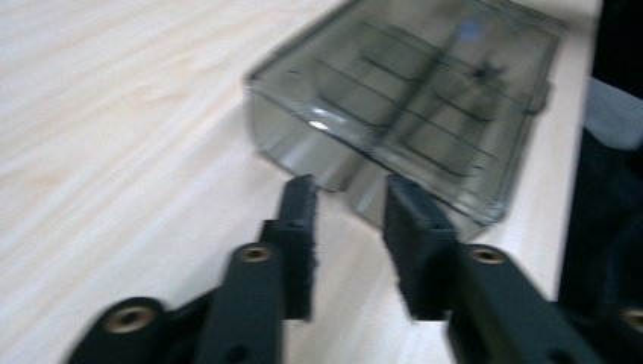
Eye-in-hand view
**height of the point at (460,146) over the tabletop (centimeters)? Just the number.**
0.0

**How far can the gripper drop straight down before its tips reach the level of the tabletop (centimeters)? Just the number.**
5.6

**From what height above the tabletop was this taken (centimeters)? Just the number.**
15.2

